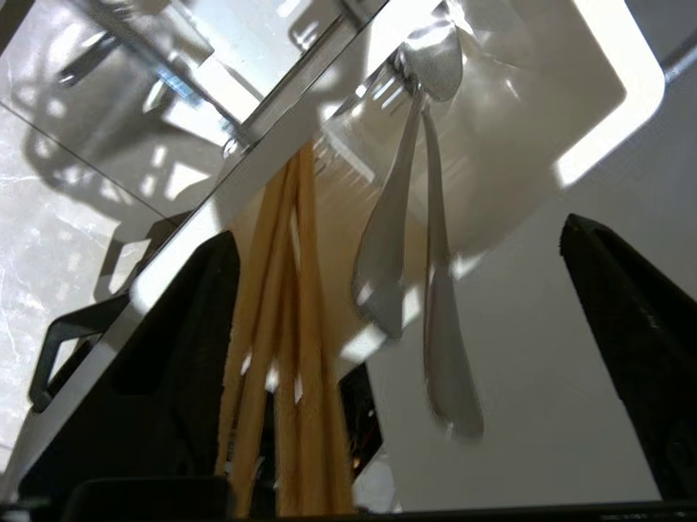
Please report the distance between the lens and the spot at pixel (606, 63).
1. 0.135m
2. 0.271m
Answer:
1. 0.135m
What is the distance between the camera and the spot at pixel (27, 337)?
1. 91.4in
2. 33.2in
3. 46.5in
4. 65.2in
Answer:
2. 33.2in
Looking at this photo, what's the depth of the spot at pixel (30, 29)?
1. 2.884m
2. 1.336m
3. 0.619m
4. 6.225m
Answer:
3. 0.619m
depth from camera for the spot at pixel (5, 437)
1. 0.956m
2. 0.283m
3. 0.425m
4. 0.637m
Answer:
1. 0.956m
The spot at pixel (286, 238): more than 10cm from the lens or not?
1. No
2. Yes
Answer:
2. Yes
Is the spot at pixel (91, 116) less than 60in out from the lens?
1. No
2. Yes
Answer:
2. Yes
